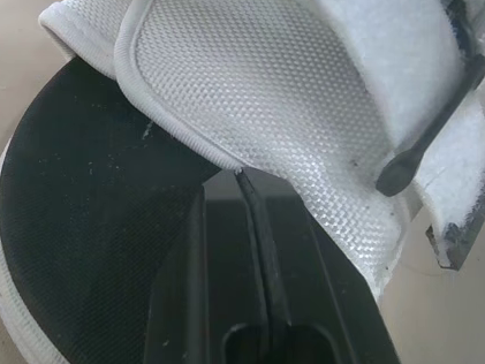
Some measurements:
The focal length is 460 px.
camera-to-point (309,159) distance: 10 cm
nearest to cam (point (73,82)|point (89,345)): Point (89,345)
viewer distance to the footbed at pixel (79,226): 10 cm
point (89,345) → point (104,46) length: 8 cm
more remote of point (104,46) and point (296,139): Point (104,46)
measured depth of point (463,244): 11 cm
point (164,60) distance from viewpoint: 10 cm
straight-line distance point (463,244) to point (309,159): 4 cm
